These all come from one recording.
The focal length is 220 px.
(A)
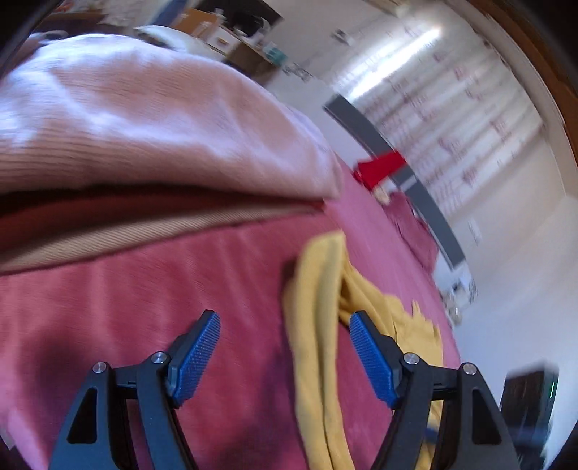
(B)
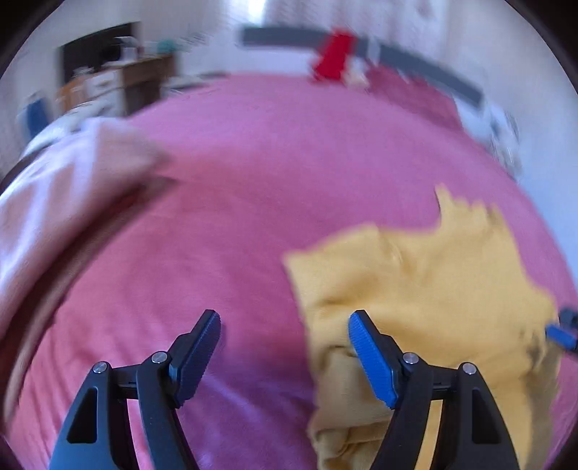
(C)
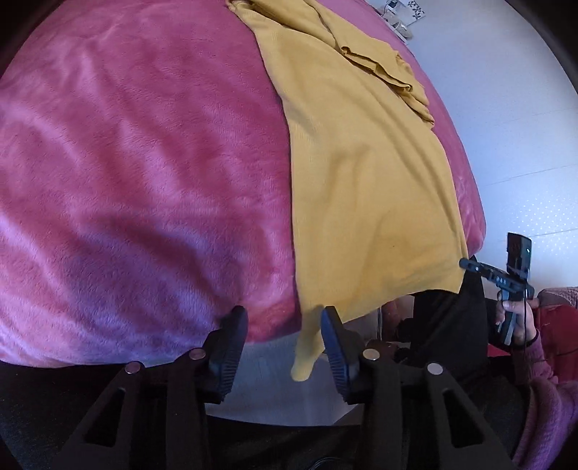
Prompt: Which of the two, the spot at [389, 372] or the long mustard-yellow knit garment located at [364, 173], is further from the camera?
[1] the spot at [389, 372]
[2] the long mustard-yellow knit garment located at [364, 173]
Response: [2] the long mustard-yellow knit garment located at [364, 173]

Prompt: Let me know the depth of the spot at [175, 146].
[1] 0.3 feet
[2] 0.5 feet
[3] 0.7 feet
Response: [1] 0.3 feet

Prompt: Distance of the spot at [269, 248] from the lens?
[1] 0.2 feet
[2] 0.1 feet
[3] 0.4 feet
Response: [3] 0.4 feet

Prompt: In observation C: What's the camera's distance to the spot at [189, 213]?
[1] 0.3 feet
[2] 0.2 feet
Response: [1] 0.3 feet

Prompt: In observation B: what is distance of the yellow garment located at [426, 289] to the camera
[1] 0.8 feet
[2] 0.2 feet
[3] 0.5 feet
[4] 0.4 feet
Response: [3] 0.5 feet

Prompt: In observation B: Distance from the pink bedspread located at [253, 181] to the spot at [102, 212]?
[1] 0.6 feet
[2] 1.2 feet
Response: [1] 0.6 feet

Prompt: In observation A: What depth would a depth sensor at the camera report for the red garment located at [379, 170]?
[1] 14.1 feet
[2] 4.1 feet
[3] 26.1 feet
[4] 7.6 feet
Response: [2] 4.1 feet

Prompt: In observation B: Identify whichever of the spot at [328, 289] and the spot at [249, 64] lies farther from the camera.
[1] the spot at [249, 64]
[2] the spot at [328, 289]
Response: [1] the spot at [249, 64]

